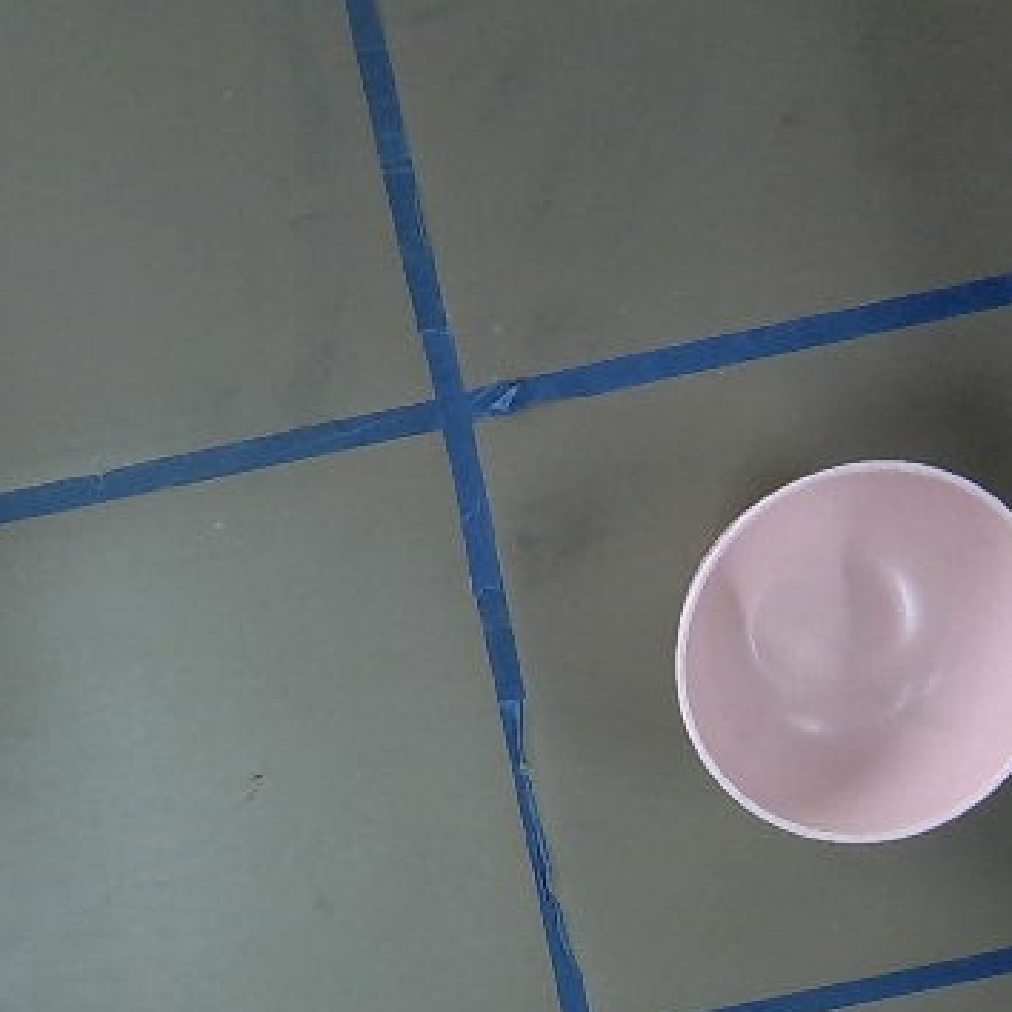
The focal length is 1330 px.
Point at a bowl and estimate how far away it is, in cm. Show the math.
Location: (873, 630)
Opposite edges: (869, 461), (869, 841)
Size in the image = 841 - 461 = 380 px
Real size: about 11.9 cm
Distance from the camera = focal length * real size / size in the image = 1330 * 11.9 / 380 = 41.6 cm
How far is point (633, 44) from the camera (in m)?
0.411
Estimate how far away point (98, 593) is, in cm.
44.4
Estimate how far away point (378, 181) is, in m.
0.418
